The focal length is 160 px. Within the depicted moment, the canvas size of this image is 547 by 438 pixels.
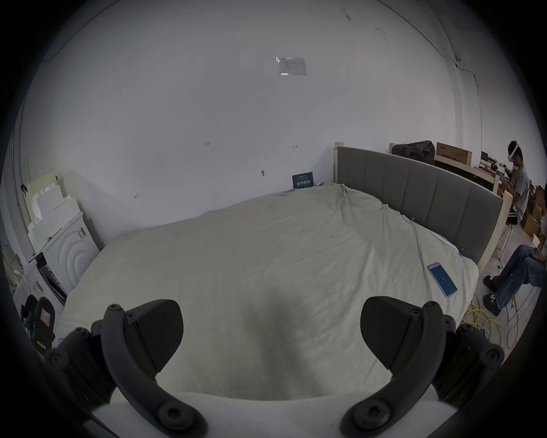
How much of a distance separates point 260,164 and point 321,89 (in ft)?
2.542

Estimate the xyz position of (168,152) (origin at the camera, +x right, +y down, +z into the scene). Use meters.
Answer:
(-0.705, -0.445, 0.880)

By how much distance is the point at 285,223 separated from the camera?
79.5cm

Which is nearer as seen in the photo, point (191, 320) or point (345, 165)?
point (191, 320)

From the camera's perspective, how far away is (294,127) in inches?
41.22

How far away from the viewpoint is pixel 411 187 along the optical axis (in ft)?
1.893

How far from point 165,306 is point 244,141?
1105mm

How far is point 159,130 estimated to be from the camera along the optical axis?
79.1 cm

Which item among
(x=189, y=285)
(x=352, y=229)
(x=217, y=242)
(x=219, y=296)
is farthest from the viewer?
(x=217, y=242)

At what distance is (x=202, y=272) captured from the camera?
0.564m

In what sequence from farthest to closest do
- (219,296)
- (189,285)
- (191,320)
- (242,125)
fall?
(242,125) > (189,285) > (219,296) > (191,320)

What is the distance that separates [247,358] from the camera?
29.4 cm

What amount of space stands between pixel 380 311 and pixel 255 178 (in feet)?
3.744

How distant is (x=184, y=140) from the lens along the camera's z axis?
2.896 ft

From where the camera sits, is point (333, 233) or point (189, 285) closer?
point (189, 285)

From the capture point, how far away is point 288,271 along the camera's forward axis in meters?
0.534

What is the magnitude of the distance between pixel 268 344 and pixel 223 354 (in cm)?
11.9

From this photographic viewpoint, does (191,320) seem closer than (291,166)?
Yes

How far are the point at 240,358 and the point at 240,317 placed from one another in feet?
0.398

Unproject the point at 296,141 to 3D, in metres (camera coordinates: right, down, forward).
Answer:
(0.165, -0.574, 1.097)

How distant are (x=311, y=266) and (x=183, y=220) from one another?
95.2 cm

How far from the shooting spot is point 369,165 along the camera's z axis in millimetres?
826

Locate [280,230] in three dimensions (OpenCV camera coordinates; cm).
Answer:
(3.0, 5.1, 74.5)
